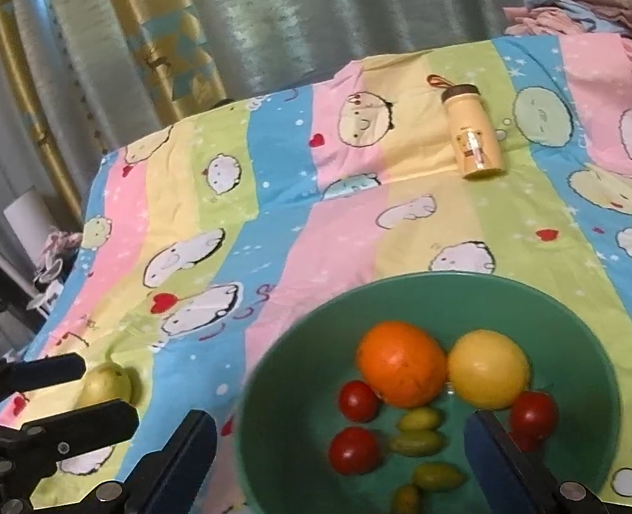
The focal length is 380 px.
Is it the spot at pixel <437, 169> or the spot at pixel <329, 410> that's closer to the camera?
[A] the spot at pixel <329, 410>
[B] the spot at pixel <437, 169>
A
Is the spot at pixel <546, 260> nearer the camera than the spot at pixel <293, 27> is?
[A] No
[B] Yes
B
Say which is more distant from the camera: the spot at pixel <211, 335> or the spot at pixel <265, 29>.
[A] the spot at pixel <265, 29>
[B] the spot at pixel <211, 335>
A
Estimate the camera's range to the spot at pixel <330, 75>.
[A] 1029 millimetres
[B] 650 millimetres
B
